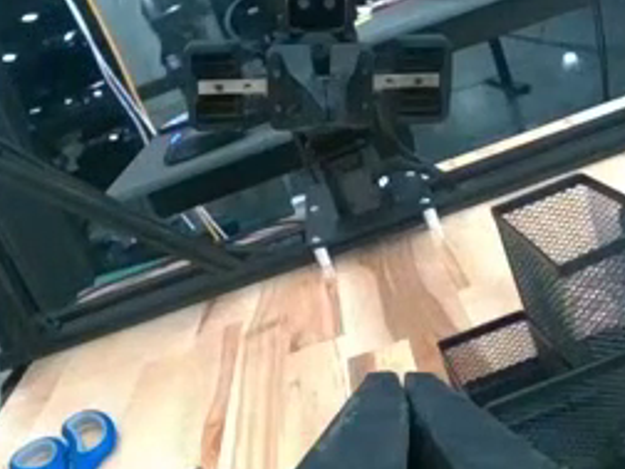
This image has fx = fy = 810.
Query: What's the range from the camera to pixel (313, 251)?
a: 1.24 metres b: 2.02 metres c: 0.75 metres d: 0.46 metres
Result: c
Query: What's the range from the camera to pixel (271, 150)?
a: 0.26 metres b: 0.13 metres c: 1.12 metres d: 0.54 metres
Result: c
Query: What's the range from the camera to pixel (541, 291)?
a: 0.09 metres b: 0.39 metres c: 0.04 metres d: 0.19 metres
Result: b
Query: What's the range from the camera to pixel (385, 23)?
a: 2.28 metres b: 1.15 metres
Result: b
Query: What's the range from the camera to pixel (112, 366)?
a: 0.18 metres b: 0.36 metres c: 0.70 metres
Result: c
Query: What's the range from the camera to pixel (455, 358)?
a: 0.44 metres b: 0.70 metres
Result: a
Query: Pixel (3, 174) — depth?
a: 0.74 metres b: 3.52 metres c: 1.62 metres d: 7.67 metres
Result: a
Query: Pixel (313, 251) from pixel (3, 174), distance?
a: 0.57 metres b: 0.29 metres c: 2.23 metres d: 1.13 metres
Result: b
